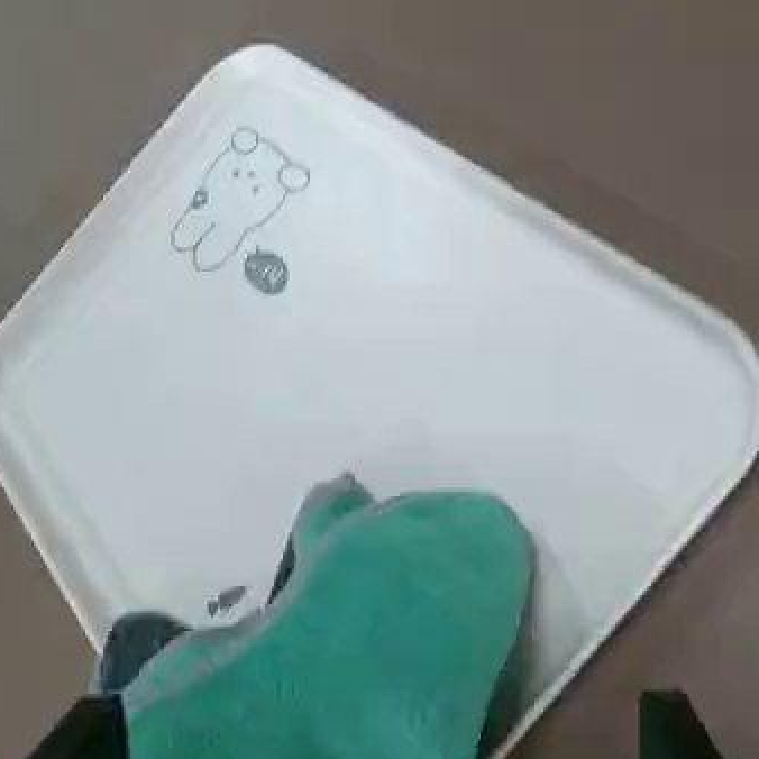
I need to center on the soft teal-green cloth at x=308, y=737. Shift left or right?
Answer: left
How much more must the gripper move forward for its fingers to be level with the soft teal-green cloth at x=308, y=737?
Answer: 38 millimetres
